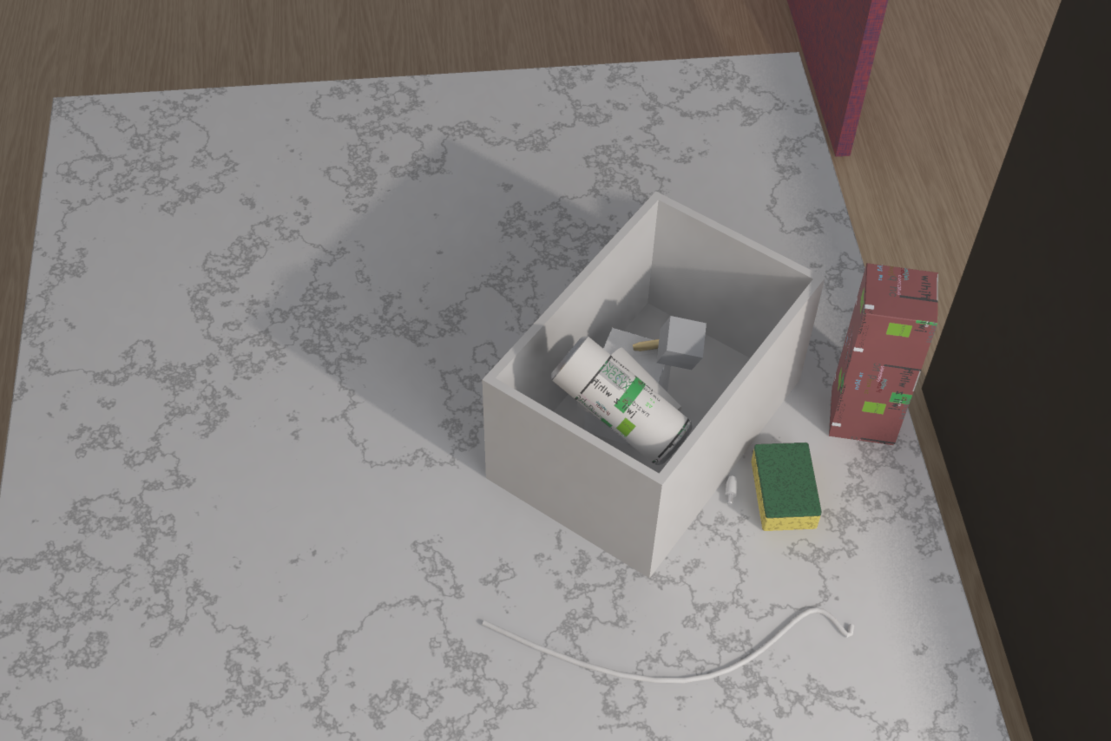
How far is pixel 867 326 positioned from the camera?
141.6 centimetres

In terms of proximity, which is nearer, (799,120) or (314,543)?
(314,543)

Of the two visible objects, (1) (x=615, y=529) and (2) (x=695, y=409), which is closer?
(1) (x=615, y=529)

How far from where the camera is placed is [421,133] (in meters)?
1.83

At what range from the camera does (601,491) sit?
139.9cm

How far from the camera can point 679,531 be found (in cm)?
147.2

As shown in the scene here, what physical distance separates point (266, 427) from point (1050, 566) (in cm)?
115.7

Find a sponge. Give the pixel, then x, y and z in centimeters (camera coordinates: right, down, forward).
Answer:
[785,487], at (23.1, 11.7, 149.0)

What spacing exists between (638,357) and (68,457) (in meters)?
0.60

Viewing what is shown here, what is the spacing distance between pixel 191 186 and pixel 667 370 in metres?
0.63

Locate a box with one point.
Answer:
(883, 352)

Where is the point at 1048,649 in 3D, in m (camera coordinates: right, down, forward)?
(0.705, 0.399, 2.129)

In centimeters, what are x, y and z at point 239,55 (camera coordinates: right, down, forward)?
(-65.5, -65.5, 309.1)

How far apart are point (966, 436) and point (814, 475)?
3.220 ft

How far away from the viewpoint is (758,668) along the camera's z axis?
1.41 m

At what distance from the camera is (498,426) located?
143.5cm

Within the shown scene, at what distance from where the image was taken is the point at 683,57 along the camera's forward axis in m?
3.11

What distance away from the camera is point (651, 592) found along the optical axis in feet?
4.76

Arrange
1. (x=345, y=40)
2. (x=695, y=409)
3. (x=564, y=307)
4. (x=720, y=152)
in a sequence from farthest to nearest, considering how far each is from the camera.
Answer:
1. (x=345, y=40)
2. (x=720, y=152)
3. (x=695, y=409)
4. (x=564, y=307)
